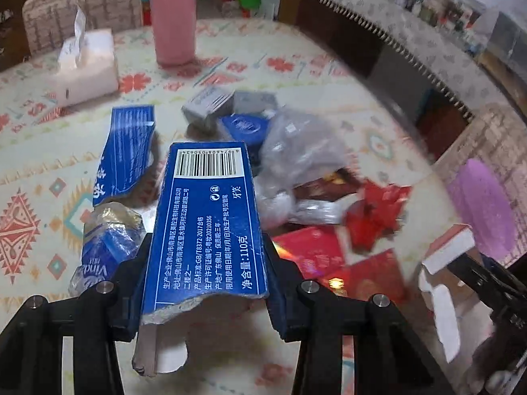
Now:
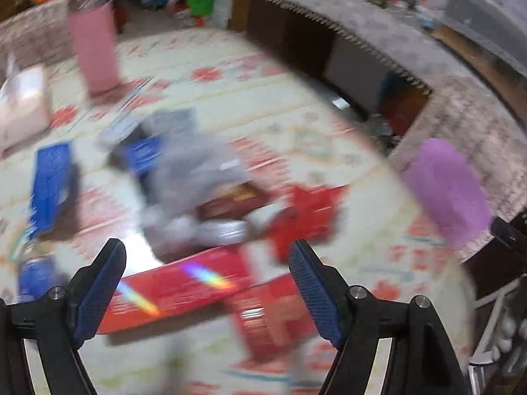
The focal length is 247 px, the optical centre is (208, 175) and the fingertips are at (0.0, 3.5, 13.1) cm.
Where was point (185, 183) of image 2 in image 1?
[293, 160]
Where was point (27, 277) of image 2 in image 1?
[103, 243]
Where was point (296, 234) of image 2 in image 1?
[371, 225]
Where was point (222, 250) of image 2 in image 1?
[317, 229]
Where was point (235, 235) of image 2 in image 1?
[332, 216]
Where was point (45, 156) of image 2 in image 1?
[122, 117]
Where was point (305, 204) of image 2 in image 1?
[377, 199]
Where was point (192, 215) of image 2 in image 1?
[292, 193]
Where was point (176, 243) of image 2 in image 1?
[277, 218]
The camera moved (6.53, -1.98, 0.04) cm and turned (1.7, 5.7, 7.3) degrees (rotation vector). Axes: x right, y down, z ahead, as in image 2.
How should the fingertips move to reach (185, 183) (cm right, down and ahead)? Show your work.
In image 1: (293, 160)
Lens distortion: small
Corrected for the turn = (293, 160) rotated by (-1.7, -5.7, -7.3) degrees = (264, 159)
Disparity in x = 264 − 185 = 79 px
Pixels from centre = 264 − 208 = 56 px
Depth = (focal length × move right − pixels from centre × move ahead) ÷ disparity = (247 × 6.53 − 56 × 0.04) ÷ 79 = (1612.91 − 2.24) ÷ 79 = 1610.67 ÷ 79 = 20.4 cm
Right of the camera = (x − centre x) × depth ÷ focal length = (185 − 208) × 20.4 ÷ 247 = -1.9 cm
Down from the camera = (y − centre y) × depth ÷ focal length = (183 − 175) × 20.4 ÷ 247 = 0.7 cm
Offset = (right, down, depth) − fingertips = (-1.9, 0.7, 20.4) − (0.0, 3.5, 13.1) = (-1.9, -2.8, 7.3) cm
Would closing now pinch that exact spot? no
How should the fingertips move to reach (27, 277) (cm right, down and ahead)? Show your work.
In image 1: (103, 243)
Lens distortion: too large to triangulate
Estimated depth ≈ 15.0 cm
Right of the camera ≈ -14.8 cm
Down from the camera ≈ 8.4 cm
Offset = (right, down, depth) − fingertips = (-14.8, 8.4, 15.0) − (0.0, 3.5, 13.1) = (-14.8, 4.9, 1.9) cm
Would closing now pinch that exact spot? no
